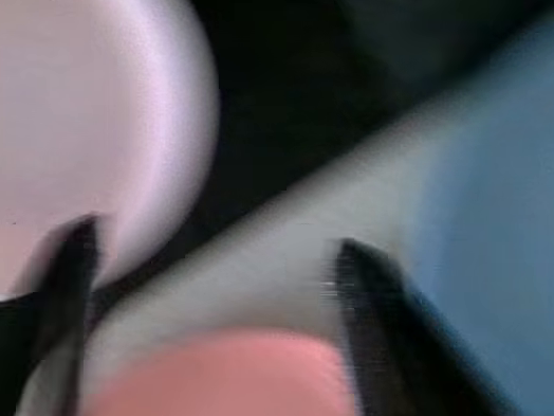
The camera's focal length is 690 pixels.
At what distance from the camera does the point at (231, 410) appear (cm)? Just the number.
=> 31.8
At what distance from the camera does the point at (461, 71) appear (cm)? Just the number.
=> 32.6
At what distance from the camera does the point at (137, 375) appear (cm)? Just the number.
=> 29.5
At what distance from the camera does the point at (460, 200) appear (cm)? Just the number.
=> 33.7
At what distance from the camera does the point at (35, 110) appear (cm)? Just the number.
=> 25.7
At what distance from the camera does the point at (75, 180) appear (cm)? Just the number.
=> 26.8
